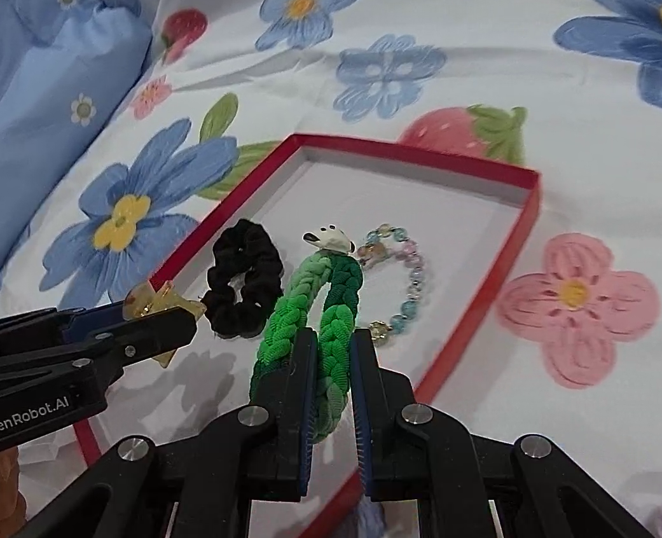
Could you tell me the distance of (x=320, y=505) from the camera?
15.7 centimetres

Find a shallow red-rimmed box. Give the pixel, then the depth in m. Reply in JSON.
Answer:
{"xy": [505, 260], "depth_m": 0.177}

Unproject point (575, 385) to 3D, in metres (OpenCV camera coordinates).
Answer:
(0.108, 0.054, 0.144)

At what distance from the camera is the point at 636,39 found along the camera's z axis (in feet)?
0.696

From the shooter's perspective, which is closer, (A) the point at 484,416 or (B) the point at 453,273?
(A) the point at 484,416

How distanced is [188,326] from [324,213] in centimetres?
13.4

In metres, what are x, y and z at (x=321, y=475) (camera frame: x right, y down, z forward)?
(-0.004, 0.097, 0.166)

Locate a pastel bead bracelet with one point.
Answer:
[407, 285]

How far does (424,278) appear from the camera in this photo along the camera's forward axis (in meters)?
0.209

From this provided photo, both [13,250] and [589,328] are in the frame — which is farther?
[13,250]

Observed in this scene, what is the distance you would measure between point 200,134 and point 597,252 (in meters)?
0.388

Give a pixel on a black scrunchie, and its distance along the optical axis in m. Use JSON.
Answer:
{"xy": [245, 285], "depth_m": 0.239}

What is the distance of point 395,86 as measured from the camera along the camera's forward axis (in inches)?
12.51

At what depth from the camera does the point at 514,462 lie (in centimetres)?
6.4

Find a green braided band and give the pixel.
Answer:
[321,311]

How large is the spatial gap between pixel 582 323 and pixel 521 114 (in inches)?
5.83

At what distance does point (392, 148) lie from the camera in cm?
25.5

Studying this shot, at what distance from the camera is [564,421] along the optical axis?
137 millimetres

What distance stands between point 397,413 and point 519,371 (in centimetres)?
10.8

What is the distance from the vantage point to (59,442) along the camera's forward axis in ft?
0.691

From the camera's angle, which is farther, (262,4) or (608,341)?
(262,4)
